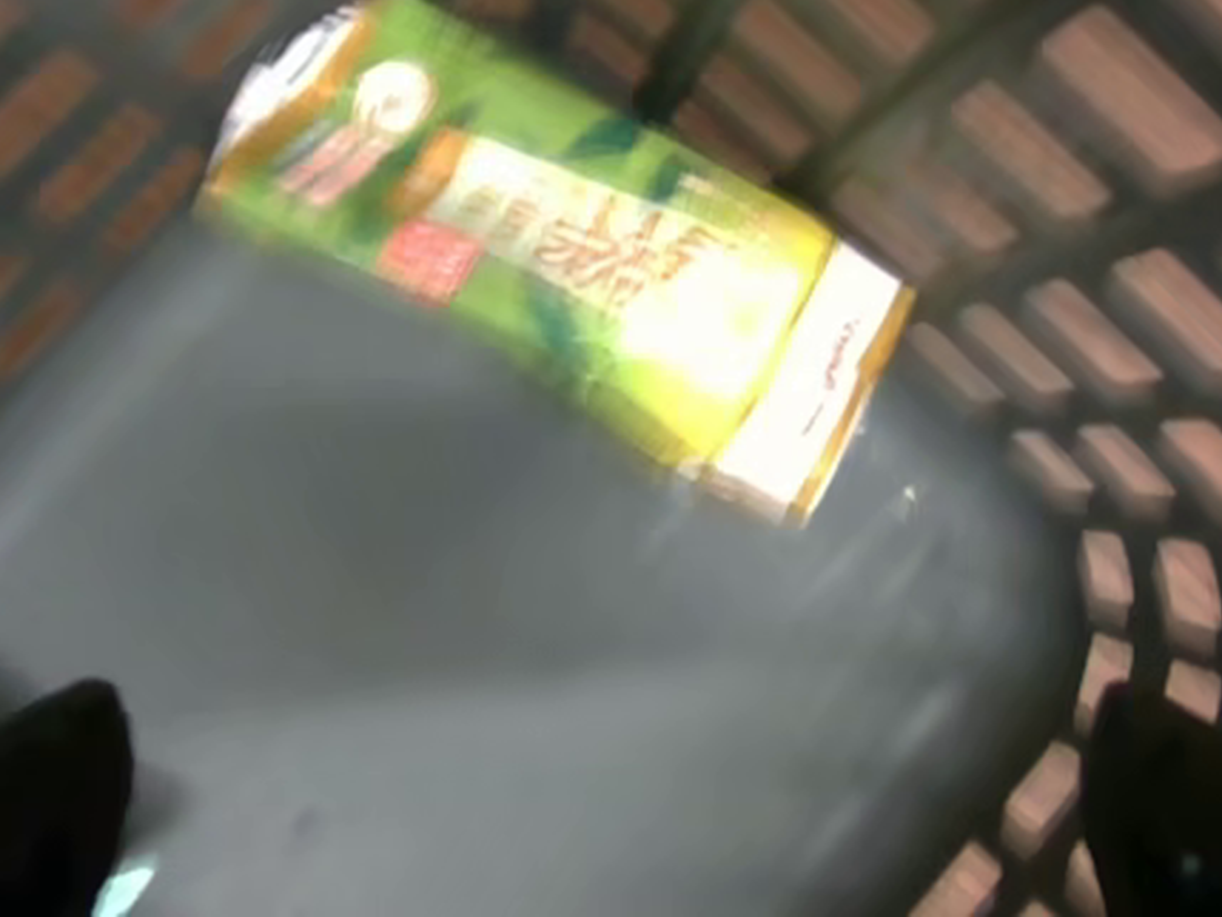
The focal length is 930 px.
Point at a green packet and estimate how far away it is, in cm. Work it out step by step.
Pixel: (420, 160)
Opposite edges: (249, 72), (862, 405)
Size in the image = √((862 - 249)² + (405 - 72)²) = 698 px
Actual size ≈ 14.4 cm
Distance from the camera = focal length · actual size / size in the image = 930 · 14.4 / 698 = 19.2 cm
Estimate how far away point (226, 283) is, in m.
0.22
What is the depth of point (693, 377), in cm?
18.0
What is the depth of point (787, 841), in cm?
23.4
